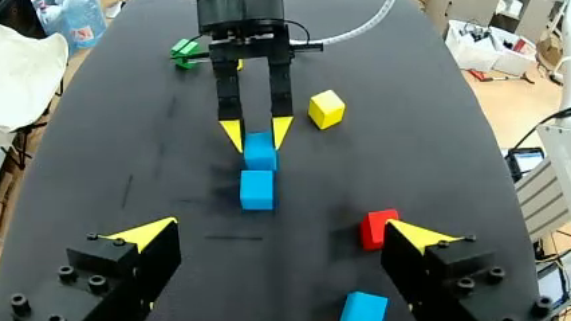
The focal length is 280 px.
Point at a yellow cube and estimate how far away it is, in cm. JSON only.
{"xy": [325, 106], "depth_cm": 32.3}
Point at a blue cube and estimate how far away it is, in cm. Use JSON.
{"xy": [363, 312], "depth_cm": 18.6}
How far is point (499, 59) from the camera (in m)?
1.564
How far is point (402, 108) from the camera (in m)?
0.367
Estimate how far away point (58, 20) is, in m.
1.367
